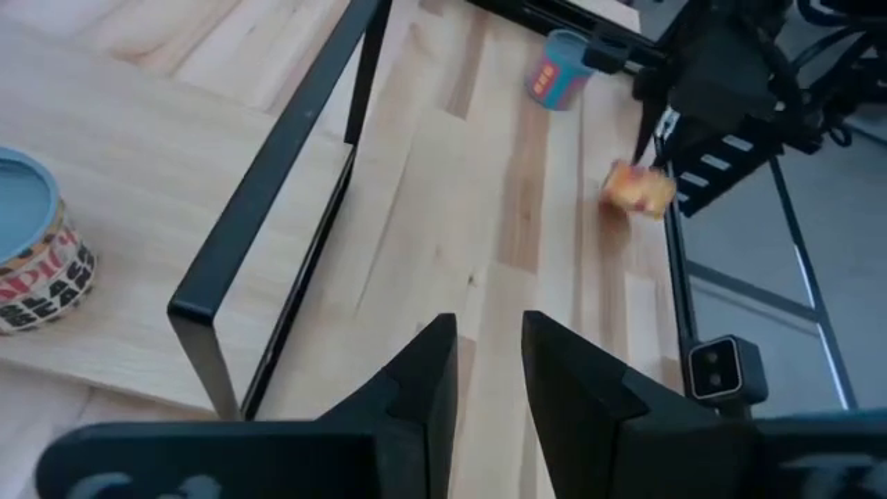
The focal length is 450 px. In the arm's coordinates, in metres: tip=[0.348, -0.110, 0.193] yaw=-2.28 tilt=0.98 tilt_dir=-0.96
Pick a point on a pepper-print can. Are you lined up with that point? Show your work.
Pepper-print can: at (47, 258)
Spot straight below the gripper: (350, 460)
Offset right in the picture ≈ -0.147 m
Offset up in the picture ≈ 0.056 m
Picture right, in the arm's axes = (cos(yaw), sin(yaw)) = (cos(-2.28), sin(-2.28)) = (-0.651, -0.759)
Picture up, in the arm's axes = (-sin(yaw), cos(yaw)) = (0.759, -0.651)
Move = offset right × picture right + offset up × picture up = -0.147 × (-0.651, -0.759) + 0.056 × (0.759, -0.651) = (0.138, 0.075) m
New position = tip + move = (0.348, -0.110) + (0.138, 0.075) = (0.486, -0.035) m
Distance to move = √(0.138² + 0.075²) = 0.157 m
Lined up (within 0.02 m)? 0.157 ≥ 0.02, so no
